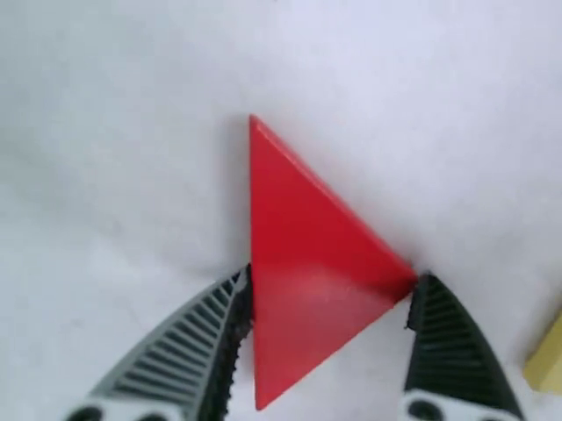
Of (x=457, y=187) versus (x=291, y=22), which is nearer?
(x=291, y=22)

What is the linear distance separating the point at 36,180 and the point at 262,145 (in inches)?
2.50

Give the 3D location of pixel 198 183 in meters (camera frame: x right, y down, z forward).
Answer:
(-0.023, -0.007, 0.108)

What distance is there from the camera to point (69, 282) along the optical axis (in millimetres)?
125

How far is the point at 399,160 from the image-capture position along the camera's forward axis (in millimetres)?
107

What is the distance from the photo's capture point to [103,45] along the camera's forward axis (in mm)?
92

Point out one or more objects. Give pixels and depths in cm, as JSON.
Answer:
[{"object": "red triangle", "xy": [307, 290], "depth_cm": 11.8}]

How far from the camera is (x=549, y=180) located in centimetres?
10.7

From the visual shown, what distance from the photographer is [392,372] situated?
0.463 feet

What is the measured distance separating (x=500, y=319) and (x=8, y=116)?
0.504 ft

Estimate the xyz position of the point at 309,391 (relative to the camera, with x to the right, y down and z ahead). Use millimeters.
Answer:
(11, 67, 146)

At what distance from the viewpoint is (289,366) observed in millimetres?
131

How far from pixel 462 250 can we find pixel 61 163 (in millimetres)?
116

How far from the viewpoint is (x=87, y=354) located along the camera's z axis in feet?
0.45

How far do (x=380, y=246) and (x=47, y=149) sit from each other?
3.68 inches

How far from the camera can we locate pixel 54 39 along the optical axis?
0.09 metres

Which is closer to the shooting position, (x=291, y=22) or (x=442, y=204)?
(x=291, y=22)
